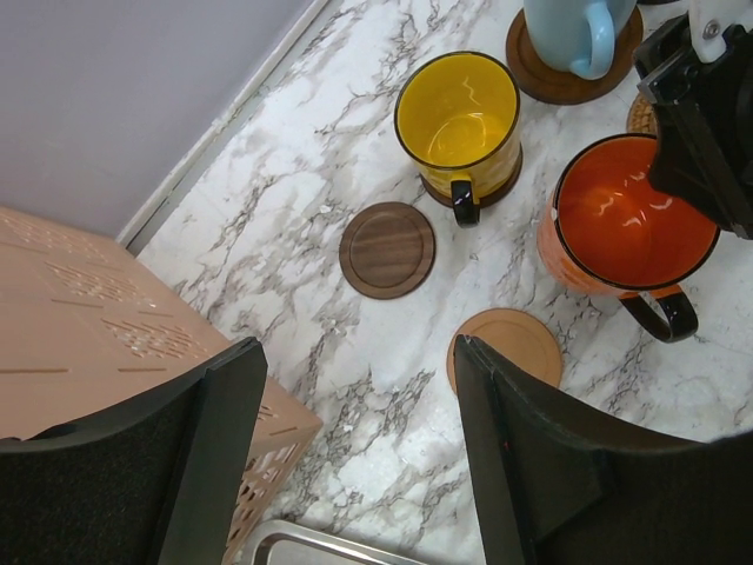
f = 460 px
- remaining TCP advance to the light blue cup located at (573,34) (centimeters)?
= 26.8
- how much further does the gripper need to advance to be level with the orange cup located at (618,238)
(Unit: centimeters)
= 14.8
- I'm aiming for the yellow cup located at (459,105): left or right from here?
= right
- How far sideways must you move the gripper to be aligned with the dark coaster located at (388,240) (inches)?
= 0.6 right
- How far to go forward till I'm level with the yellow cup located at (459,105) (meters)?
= 0.282
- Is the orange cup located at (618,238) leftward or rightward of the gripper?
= right
